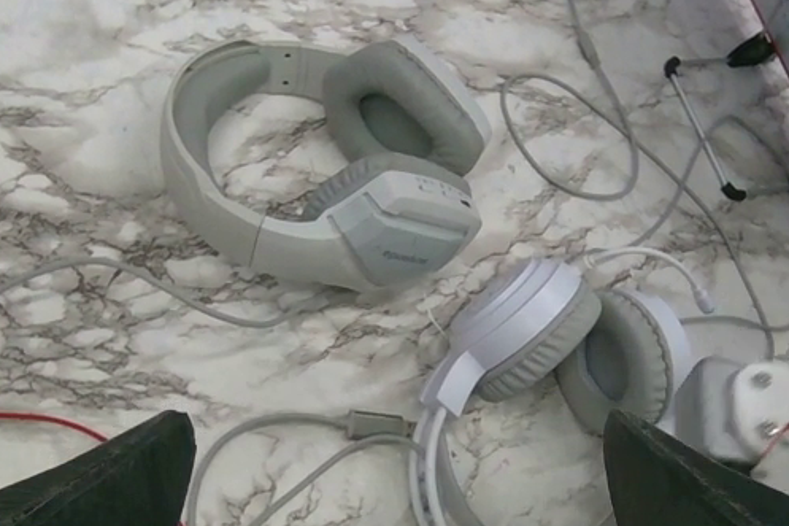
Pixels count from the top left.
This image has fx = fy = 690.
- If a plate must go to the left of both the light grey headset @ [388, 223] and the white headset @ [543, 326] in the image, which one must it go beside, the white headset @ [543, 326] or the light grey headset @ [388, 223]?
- the light grey headset
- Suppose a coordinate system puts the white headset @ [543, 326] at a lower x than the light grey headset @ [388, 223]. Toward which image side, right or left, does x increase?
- left
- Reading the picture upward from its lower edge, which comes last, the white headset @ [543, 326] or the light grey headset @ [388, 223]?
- the light grey headset
